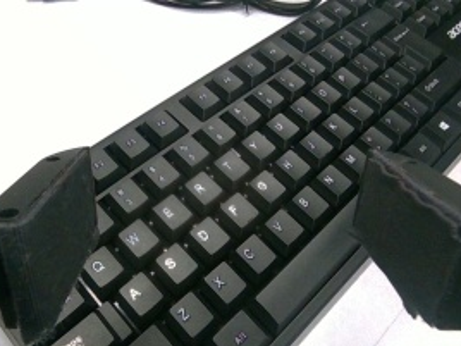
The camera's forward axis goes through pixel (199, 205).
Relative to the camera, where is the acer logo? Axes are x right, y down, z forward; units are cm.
17.5, -11.9, 25.0
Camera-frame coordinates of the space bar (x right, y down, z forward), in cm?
3.2, 4.0, 15.2
